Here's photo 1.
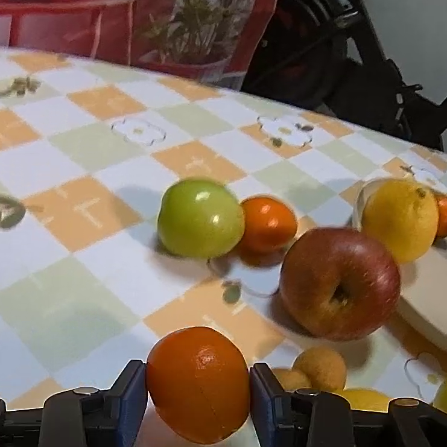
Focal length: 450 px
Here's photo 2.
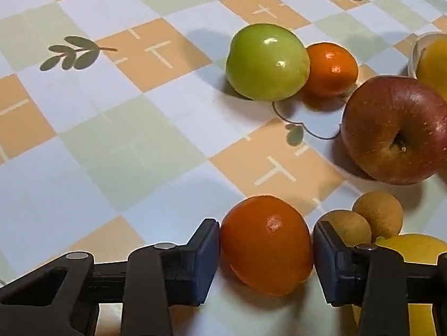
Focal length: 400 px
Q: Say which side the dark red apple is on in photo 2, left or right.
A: right
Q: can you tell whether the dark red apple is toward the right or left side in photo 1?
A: right
